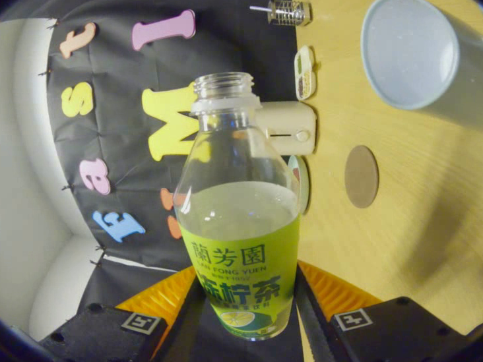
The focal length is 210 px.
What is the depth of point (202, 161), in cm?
9.1
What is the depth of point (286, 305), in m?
0.112
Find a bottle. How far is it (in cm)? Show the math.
Location: (236, 192)
Endpoints: (176, 208), (298, 205)
Apparent span = sqrt((298 - 176)^2 + (208 - 205)^2) = 122 px
True span ≈ 5.5 cm
Distance from the camera = focal length * true span / apparent span = 210 * 5.5 / 122 = 9.5 cm
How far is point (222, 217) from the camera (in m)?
0.084
